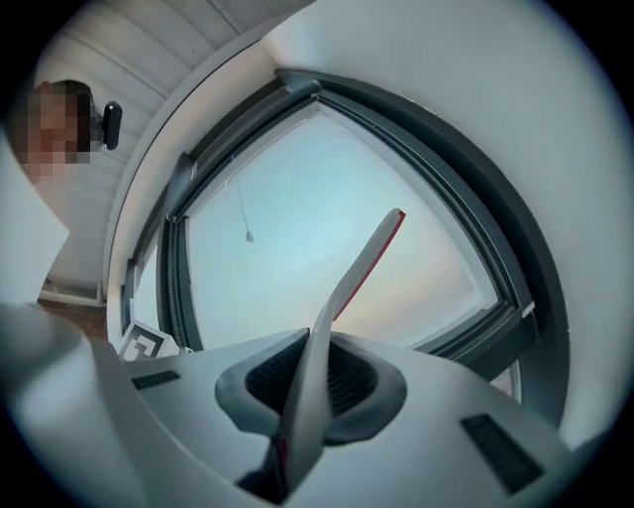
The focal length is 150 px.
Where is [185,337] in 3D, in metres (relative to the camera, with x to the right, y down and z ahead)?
(-0.434, 0.271, 0.374)

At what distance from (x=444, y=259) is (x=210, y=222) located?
0.739 meters

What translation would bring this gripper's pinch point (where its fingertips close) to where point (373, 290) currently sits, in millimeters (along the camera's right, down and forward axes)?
(118, 9, 164)

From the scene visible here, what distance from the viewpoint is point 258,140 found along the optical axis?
429 millimetres

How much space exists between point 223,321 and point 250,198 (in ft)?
1.311

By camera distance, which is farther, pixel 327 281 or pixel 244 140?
pixel 244 140

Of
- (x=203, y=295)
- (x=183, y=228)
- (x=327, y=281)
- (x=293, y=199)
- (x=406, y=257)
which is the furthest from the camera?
(x=183, y=228)

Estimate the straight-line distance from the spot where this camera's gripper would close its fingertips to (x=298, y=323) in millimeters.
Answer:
225

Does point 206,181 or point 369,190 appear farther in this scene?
point 206,181

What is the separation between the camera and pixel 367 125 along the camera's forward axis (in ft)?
0.902

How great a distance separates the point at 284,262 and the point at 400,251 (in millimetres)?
254

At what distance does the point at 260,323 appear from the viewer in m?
0.346

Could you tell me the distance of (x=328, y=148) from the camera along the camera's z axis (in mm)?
380

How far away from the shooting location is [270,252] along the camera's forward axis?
0.376 m

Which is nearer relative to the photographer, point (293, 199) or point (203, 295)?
point (293, 199)

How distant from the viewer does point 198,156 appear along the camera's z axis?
0.854m

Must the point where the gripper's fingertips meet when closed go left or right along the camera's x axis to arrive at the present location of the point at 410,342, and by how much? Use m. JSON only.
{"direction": "right", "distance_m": 0.180}

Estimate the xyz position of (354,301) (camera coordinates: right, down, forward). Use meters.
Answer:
(0.075, 0.085, 0.279)

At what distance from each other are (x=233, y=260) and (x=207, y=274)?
0.487ft

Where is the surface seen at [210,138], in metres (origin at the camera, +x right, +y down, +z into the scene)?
(-0.765, -0.869, 0.793)

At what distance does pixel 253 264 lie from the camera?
1.286 ft

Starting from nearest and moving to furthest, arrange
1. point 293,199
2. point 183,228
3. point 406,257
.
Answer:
1. point 406,257
2. point 293,199
3. point 183,228

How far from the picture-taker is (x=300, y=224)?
0.360 meters

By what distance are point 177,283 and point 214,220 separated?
280 millimetres

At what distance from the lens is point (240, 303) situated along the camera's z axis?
38.3 cm

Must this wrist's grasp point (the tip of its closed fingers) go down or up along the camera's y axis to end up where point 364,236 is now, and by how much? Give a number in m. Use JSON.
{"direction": "up", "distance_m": 0.095}

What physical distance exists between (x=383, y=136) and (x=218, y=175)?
559mm
